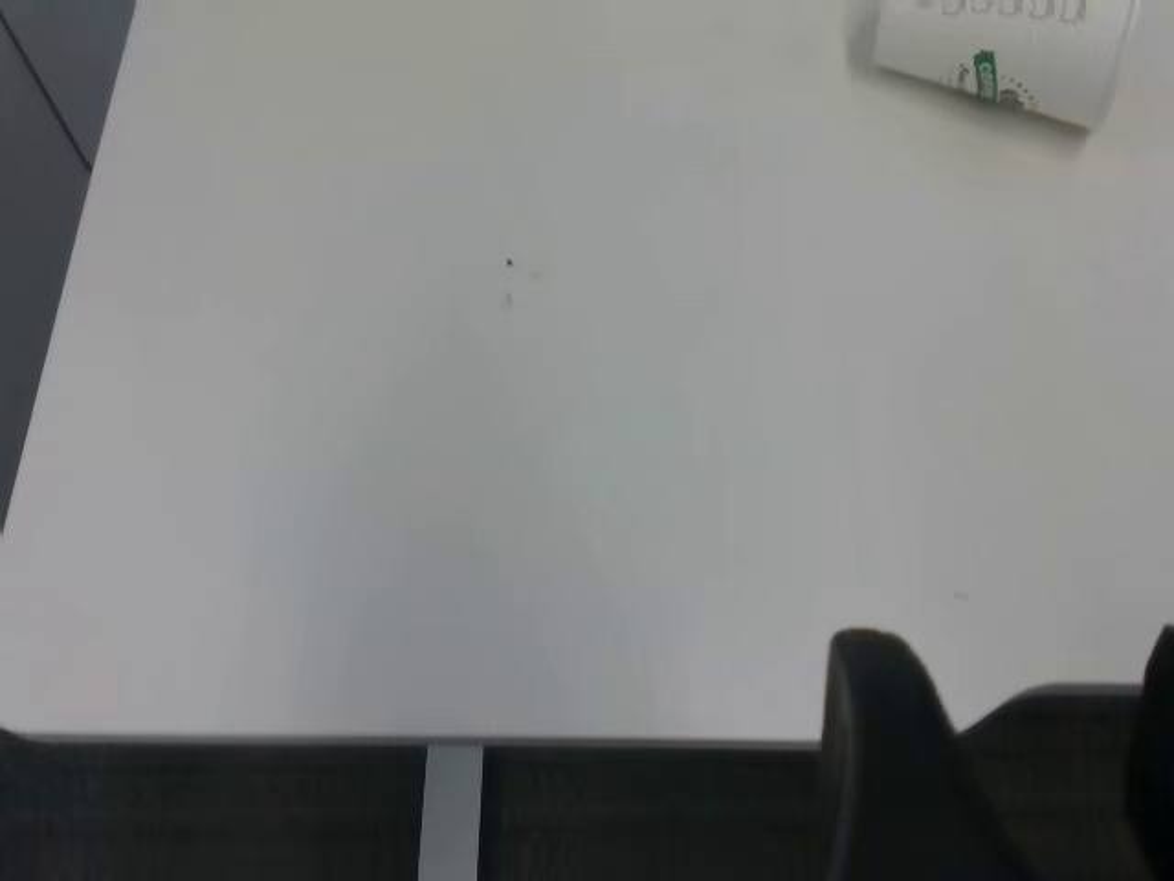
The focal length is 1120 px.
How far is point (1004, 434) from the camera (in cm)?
51.7
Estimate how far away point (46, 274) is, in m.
0.988
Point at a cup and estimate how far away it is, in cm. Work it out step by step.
Position in the image: (1041, 55)
Endpoints: (877, 64), (1118, 64)
Apparent span = 1118 - 877 = 241 px
True span: about 11.9 cm
Depth = focal length * true span / apparent span = 1120 * 11.9 / 241 = 55.3 cm
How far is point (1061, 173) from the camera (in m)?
0.579
